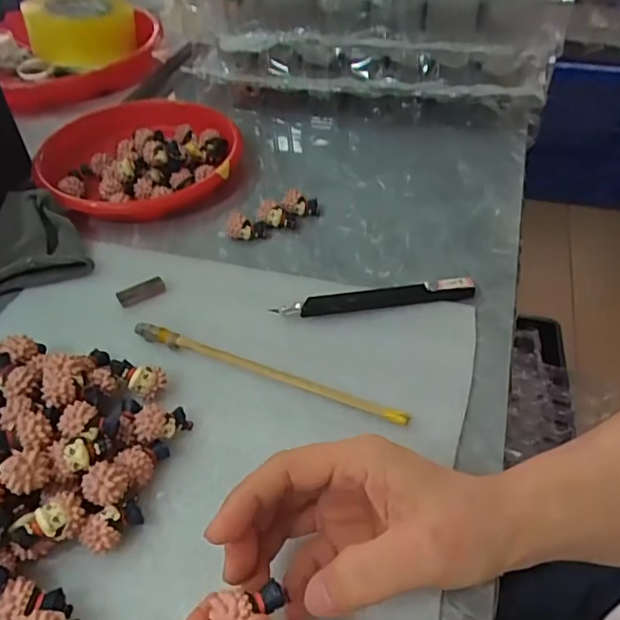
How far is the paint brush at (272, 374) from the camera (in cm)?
34.8
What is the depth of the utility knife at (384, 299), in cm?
39.0
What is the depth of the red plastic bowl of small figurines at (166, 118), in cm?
50.9
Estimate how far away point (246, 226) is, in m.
0.440
